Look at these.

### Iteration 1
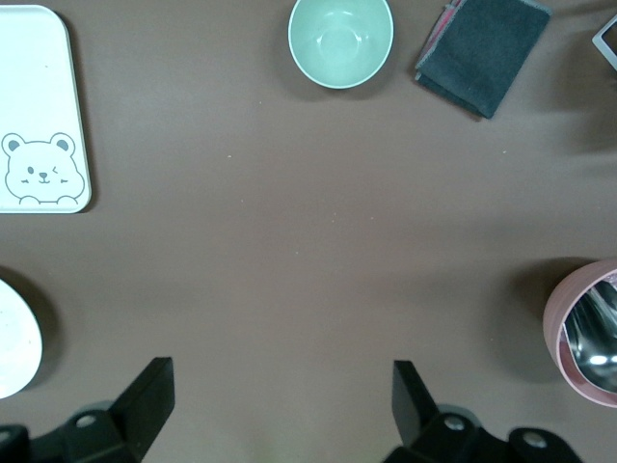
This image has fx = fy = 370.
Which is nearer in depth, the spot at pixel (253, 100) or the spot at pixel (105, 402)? The spot at pixel (253, 100).

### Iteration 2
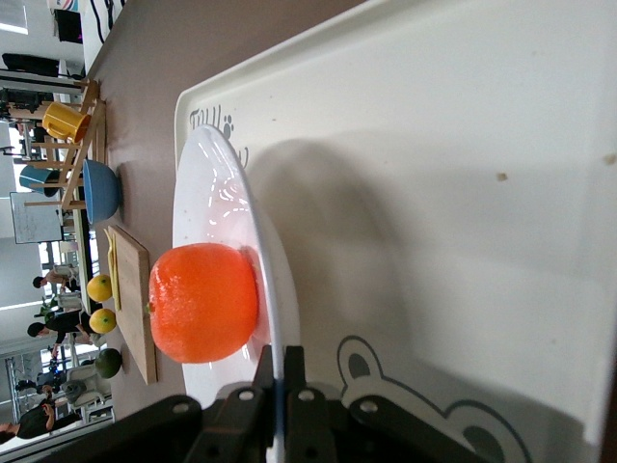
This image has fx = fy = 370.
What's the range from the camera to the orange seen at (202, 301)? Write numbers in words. One hundred ninety-two millimetres.
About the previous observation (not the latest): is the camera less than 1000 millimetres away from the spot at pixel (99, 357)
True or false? True.
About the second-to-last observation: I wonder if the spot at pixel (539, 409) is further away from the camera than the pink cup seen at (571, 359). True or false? True.
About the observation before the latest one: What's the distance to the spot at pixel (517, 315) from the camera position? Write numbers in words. Five hundred forty-seven millimetres.
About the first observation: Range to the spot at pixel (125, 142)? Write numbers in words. Five hundred fifteen millimetres.
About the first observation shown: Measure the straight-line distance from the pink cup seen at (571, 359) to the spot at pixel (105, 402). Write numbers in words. Seven hundred three millimetres.
